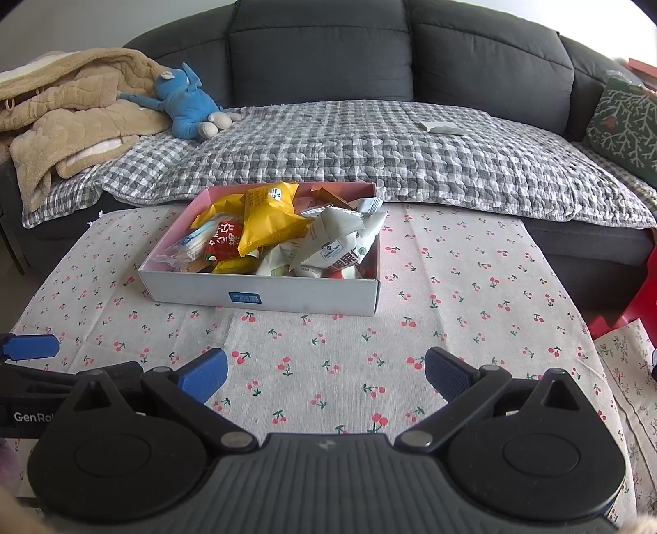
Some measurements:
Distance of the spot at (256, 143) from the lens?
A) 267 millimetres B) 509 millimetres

B

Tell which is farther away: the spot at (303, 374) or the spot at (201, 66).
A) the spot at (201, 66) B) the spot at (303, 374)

A

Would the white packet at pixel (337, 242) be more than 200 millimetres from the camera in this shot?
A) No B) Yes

B

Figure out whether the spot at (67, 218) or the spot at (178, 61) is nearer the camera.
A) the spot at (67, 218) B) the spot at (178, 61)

A

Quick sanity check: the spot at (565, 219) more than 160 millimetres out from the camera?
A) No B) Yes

B

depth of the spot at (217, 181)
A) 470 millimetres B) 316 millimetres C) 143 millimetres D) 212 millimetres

A

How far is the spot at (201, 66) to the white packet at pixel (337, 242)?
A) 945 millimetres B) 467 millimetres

A

